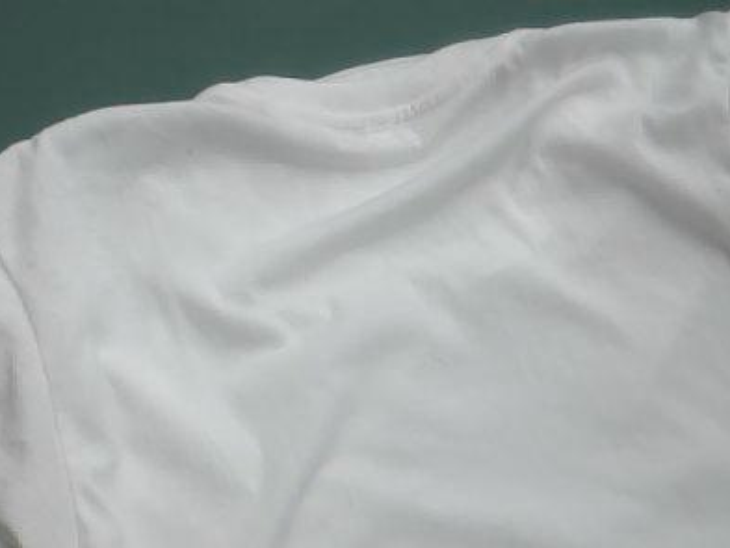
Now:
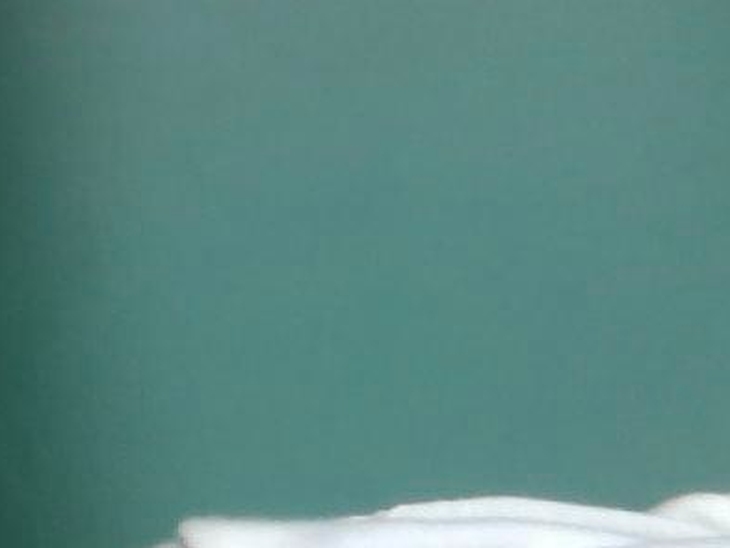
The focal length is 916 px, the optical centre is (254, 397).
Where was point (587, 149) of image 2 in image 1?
out of view
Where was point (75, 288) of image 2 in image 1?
out of view
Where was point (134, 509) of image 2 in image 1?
out of view
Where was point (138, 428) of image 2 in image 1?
out of view
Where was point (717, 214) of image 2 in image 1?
out of view
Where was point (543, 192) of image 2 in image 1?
out of view
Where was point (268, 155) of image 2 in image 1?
out of view
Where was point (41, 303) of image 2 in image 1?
out of view
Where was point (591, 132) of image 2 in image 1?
out of view
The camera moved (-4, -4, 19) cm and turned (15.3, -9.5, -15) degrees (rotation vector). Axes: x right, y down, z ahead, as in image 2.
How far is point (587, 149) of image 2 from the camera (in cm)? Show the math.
In image 1: out of view, so can't triangulate
Depth: about 32.1 cm
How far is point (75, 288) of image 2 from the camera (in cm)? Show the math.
In image 1: out of view, so can't triangulate
Depth: about 26.9 cm
